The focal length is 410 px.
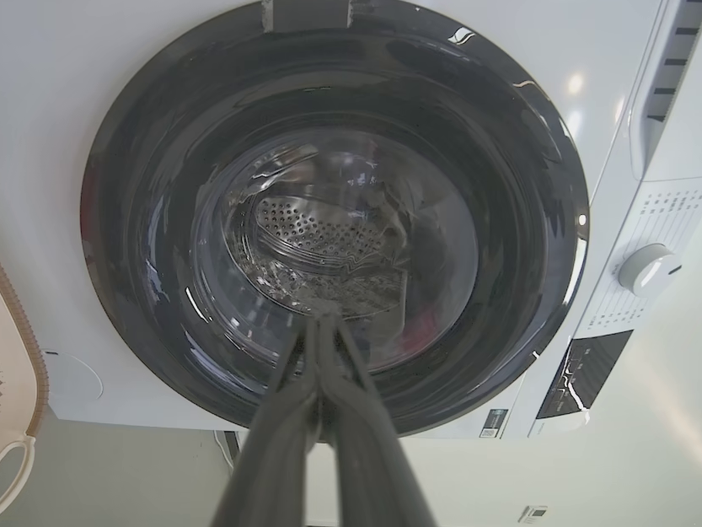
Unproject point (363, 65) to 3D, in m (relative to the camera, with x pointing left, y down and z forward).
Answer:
(-0.009, -0.147, 0.304)

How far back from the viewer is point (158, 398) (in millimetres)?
562

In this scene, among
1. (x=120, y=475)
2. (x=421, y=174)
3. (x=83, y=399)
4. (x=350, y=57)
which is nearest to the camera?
(x=350, y=57)

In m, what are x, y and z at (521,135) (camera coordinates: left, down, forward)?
(-0.132, -0.100, 0.327)

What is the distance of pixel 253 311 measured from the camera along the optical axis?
18.69 inches

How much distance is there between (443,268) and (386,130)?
0.162m

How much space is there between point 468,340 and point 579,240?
15.1 cm

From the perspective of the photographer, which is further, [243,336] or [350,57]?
[243,336]

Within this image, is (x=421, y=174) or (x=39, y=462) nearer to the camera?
(x=421, y=174)

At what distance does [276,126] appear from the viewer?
349 mm

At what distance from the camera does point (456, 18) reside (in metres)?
0.299

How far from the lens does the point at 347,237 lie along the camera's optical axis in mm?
443

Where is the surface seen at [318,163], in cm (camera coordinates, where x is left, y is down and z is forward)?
(3.2, -9.6, 38.9)

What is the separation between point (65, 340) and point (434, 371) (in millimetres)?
470

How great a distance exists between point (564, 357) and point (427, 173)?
0.285m

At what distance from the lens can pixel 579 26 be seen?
11.78 inches

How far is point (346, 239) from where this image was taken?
445 millimetres

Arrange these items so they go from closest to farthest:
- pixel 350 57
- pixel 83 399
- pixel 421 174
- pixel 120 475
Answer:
1. pixel 350 57
2. pixel 421 174
3. pixel 83 399
4. pixel 120 475

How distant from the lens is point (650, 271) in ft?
1.324

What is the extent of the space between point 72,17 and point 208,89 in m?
0.122

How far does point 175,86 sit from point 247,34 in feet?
0.231

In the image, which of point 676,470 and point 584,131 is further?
point 676,470

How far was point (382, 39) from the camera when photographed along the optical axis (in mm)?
290
